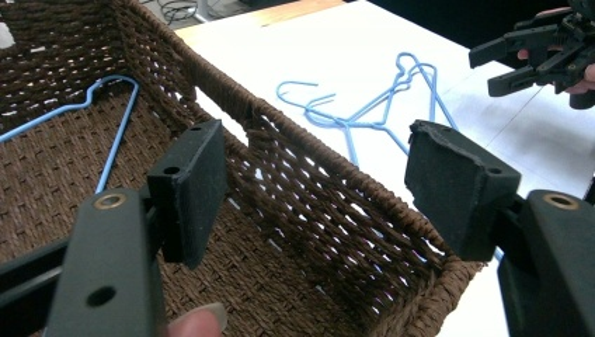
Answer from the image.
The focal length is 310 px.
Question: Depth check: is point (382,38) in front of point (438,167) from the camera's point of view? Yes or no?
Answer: no

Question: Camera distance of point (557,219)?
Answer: 6.5 cm

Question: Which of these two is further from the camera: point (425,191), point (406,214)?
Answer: point (406,214)

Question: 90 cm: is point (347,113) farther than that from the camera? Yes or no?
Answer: no

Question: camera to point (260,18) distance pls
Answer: 58.8 cm

